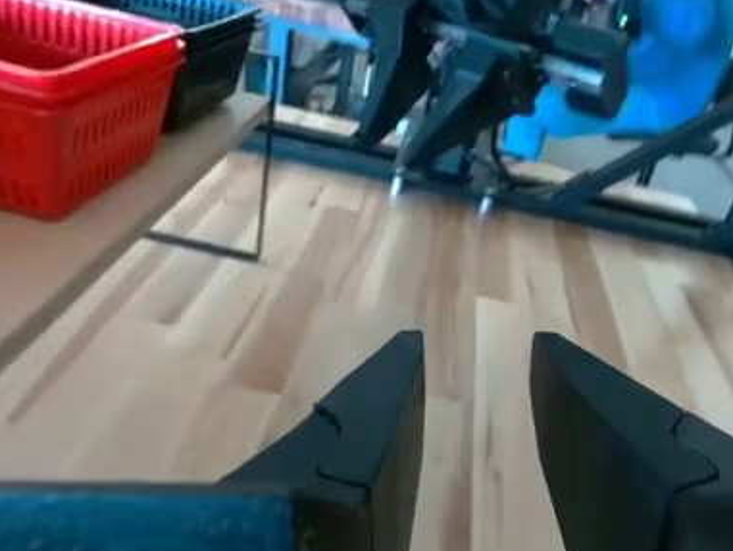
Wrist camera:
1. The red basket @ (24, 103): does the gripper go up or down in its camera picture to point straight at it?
up
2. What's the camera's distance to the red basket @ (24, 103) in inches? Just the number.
9.2
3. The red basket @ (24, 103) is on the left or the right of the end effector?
left
